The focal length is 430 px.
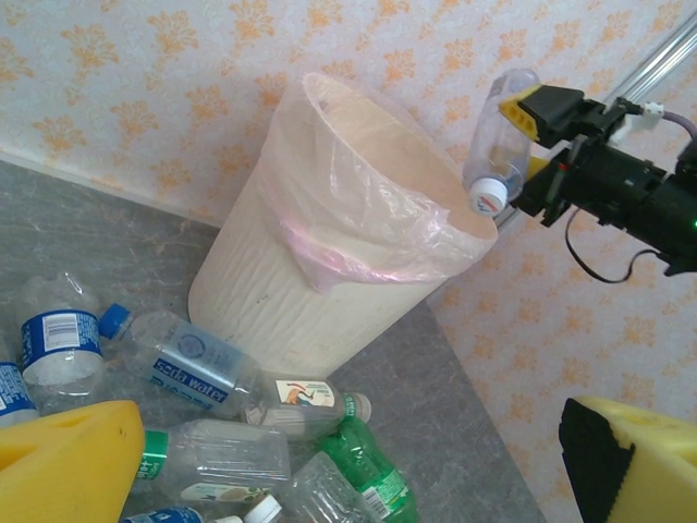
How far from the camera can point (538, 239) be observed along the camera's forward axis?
2.839 feet

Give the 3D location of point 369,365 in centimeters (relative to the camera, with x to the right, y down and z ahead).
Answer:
(4.1, 16.1, 66.9)

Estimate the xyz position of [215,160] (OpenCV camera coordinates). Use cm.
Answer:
(-19.3, -15.3, 64.3)

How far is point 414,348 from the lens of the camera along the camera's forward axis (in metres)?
0.786

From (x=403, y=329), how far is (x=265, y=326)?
42.2 centimetres

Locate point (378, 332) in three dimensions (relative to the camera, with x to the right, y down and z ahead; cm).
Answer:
(4.0, 7.9, 48.4)

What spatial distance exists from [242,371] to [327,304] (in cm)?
11.5

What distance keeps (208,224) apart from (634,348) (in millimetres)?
715

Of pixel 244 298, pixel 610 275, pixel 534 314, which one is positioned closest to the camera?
pixel 244 298

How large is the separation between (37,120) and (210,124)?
208 mm

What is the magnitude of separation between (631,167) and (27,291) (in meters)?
0.522

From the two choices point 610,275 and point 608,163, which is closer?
point 608,163

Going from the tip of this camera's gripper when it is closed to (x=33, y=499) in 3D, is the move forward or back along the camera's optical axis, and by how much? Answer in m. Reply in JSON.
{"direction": "back", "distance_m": 0.028}

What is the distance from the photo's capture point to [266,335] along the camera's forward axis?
44.8 centimetres

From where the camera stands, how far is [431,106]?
2.287ft

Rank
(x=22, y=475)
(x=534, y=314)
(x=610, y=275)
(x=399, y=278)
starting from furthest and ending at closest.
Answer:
1. (x=534, y=314)
2. (x=610, y=275)
3. (x=399, y=278)
4. (x=22, y=475)

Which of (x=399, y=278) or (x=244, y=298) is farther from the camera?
(x=244, y=298)

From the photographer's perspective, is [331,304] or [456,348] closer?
[331,304]

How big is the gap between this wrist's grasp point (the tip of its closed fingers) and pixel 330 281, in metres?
0.294

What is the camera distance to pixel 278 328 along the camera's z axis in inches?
17.31

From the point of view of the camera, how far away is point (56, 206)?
0.508 m

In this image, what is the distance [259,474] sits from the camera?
0.372 meters

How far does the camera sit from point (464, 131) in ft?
2.471

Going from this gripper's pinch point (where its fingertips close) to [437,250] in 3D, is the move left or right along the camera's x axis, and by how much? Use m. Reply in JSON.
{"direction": "right", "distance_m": 0.078}

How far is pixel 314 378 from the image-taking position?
1.632ft

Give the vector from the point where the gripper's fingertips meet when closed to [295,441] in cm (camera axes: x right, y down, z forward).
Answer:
(-5.4, 16.5, 38.3)

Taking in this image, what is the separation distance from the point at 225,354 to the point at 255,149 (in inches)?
13.49
